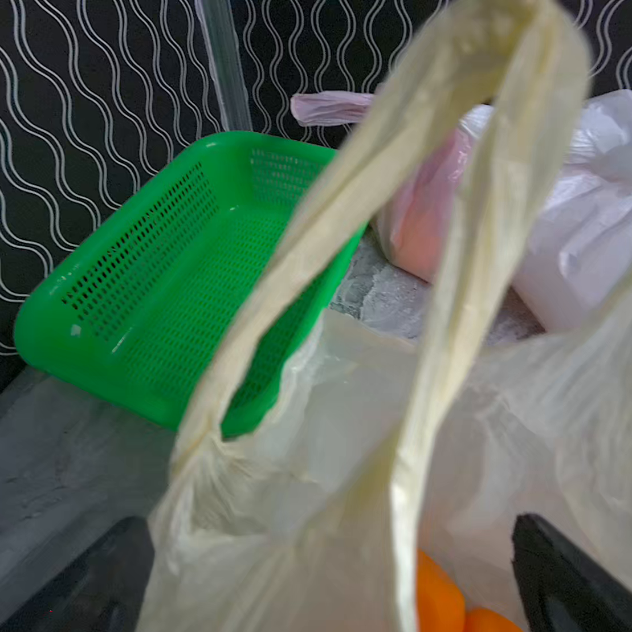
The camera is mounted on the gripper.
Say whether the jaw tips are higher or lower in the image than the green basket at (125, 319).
lower
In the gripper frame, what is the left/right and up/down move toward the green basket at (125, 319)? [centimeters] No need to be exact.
24 to the left and 11 down
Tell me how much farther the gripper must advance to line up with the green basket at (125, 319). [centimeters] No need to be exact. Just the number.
34
